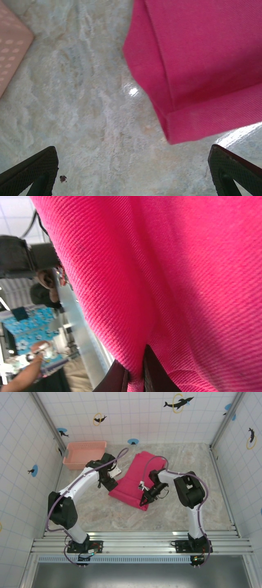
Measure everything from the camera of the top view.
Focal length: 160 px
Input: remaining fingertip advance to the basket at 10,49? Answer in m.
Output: 0.158 m
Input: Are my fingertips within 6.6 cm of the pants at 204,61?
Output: No
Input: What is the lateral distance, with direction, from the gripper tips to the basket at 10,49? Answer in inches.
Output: Left by 6.8 in
